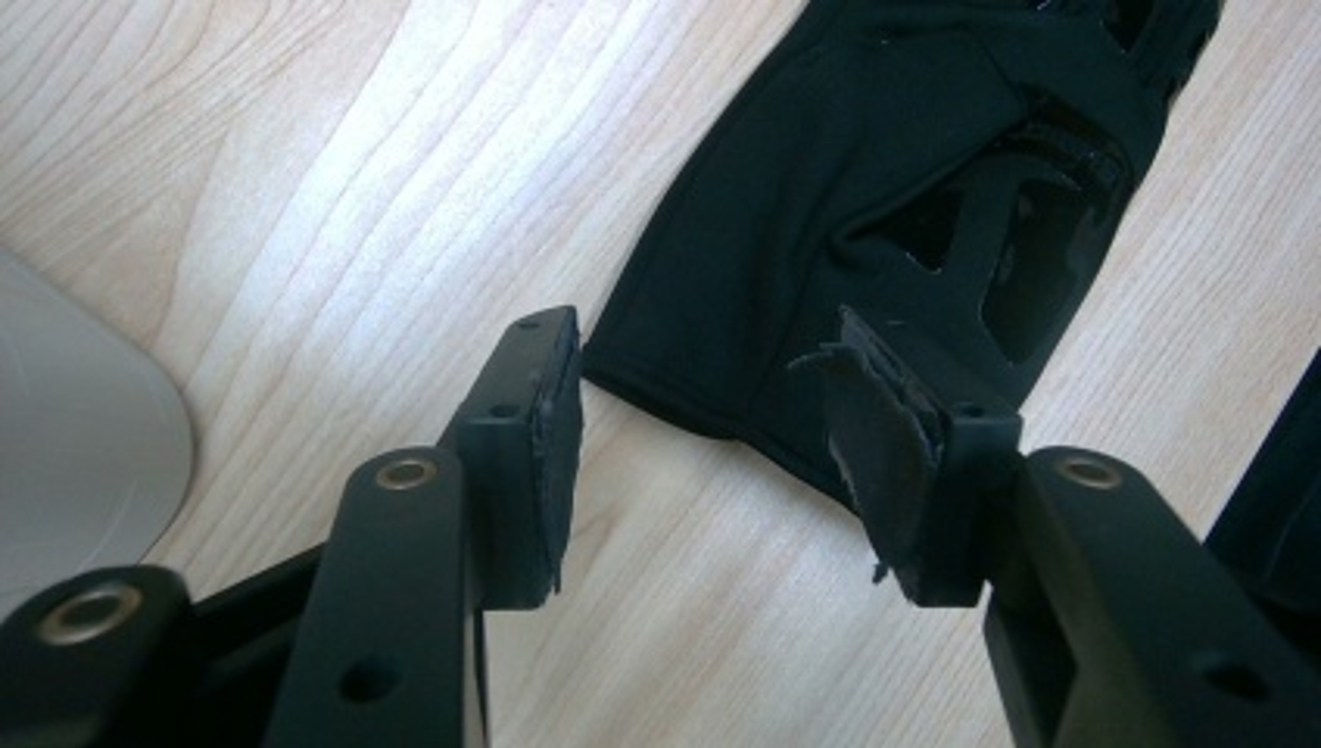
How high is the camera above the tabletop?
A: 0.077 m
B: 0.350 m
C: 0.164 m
C

